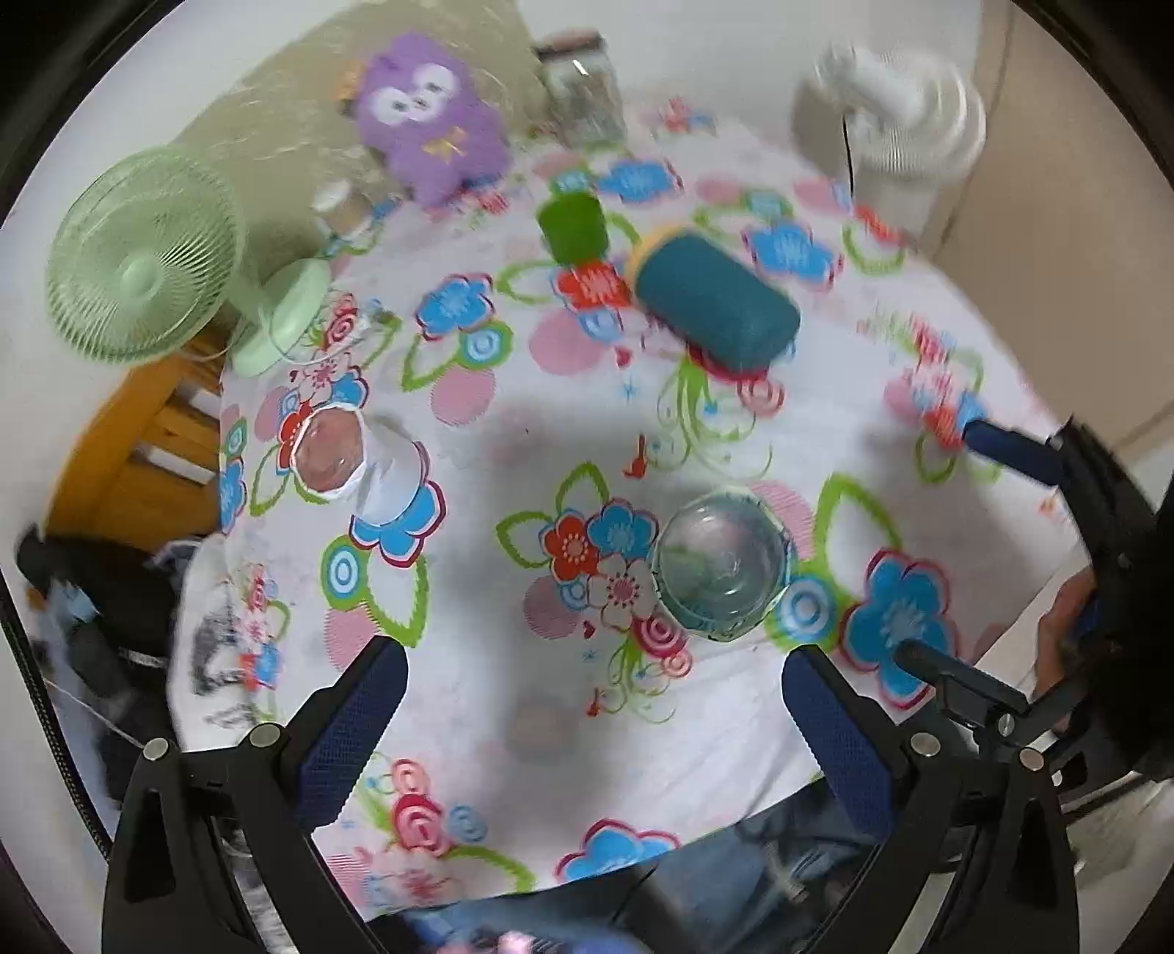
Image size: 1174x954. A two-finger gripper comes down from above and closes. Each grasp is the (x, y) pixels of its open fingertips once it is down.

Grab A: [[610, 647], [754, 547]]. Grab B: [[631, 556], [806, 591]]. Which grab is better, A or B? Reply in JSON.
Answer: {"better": "B", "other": "finger_hits_object"}

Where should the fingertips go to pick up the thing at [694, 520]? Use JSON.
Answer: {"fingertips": [[647, 531], [792, 611]]}

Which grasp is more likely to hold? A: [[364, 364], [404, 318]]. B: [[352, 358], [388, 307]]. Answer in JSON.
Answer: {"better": "B", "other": "misses"}

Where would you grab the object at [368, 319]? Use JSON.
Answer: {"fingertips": [[349, 354], [384, 310]]}

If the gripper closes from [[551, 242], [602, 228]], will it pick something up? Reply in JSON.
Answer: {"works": false, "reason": "too_narrow"}

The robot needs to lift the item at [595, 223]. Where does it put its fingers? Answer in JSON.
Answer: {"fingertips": [[534, 248], [619, 224]]}

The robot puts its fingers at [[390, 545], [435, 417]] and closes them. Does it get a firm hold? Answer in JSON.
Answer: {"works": false, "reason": "misses"}

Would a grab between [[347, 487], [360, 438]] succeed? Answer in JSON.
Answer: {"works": false, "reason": "too_narrow"}

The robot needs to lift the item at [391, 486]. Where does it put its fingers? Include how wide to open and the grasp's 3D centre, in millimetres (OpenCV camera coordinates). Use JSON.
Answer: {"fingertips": [[327, 517], [384, 408]], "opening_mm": 82, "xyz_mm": [-157, -33, 268]}

